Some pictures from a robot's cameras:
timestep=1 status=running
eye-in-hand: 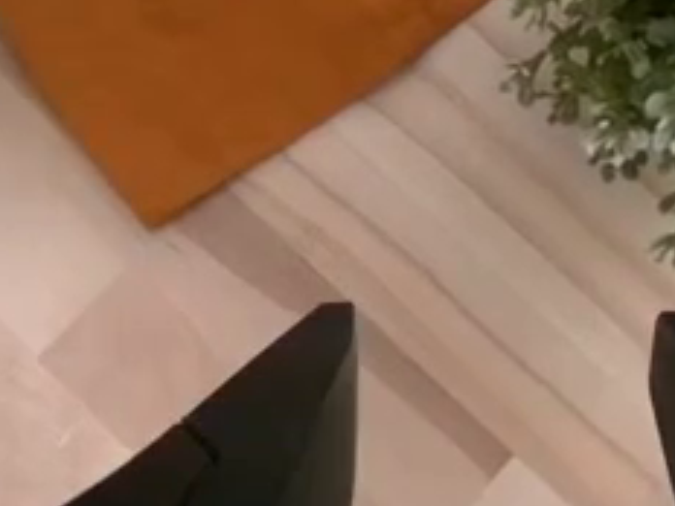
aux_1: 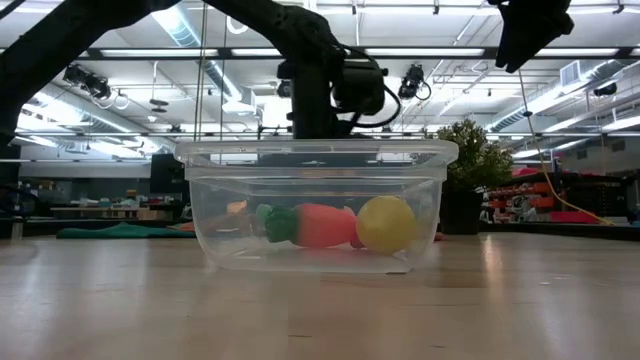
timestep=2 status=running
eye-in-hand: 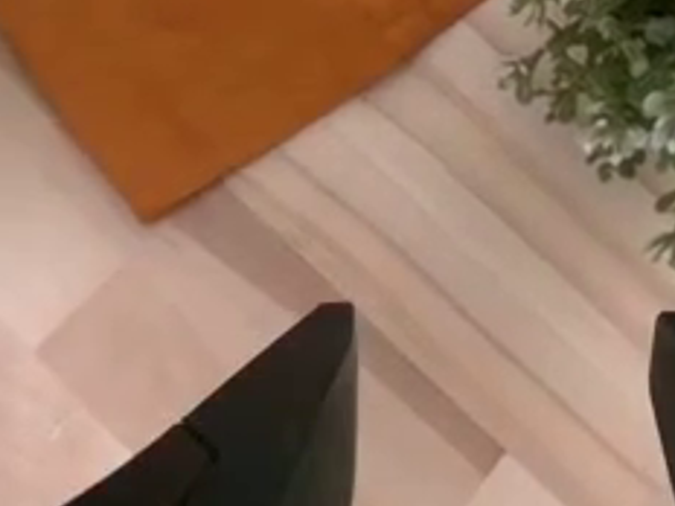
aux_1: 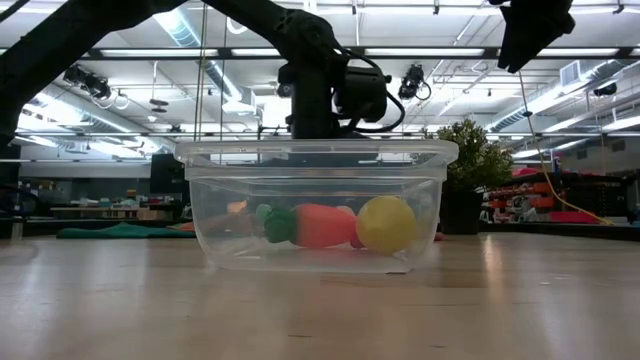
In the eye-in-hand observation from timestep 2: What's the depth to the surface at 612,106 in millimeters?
247
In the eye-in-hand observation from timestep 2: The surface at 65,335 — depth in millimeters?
356
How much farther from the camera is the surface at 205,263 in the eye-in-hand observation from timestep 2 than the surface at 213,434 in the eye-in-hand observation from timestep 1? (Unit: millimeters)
286
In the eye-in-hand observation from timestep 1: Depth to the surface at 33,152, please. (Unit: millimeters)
368
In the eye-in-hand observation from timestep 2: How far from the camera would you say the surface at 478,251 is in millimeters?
366
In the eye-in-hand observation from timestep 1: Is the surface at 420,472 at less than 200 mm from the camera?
No
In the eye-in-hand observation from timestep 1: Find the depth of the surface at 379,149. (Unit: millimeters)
373
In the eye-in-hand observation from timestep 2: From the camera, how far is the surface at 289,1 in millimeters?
374
